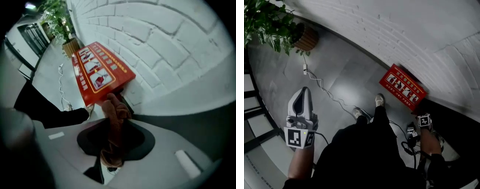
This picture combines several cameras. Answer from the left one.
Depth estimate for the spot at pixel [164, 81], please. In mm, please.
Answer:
around 149 mm
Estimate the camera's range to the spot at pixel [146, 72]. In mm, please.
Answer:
around 199 mm
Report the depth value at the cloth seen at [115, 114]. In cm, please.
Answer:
around 9.8 cm
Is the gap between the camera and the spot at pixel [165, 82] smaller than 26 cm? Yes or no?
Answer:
yes
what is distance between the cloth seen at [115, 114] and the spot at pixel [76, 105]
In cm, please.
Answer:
around 81.5 cm
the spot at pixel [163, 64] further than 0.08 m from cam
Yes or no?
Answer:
yes
